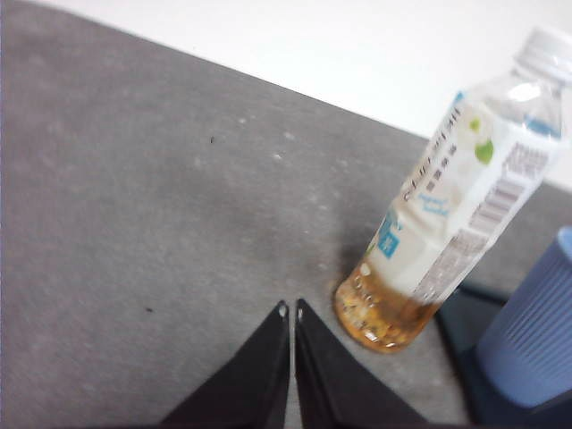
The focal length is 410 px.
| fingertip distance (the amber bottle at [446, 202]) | 144 millimetres |
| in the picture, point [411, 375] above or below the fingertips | below |
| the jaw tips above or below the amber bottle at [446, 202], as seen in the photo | below |
